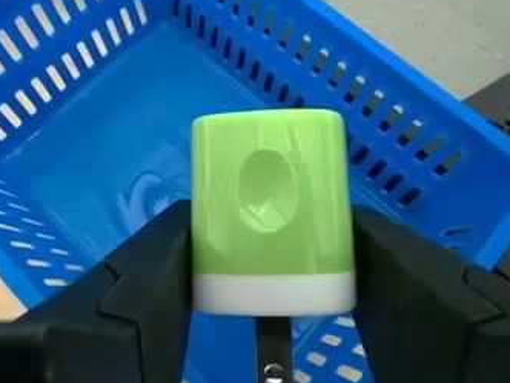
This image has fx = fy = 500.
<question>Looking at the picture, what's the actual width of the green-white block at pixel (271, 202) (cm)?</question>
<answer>About 2.6 cm.</answer>
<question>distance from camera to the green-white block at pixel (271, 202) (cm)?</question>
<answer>About 8.0 cm.</answer>
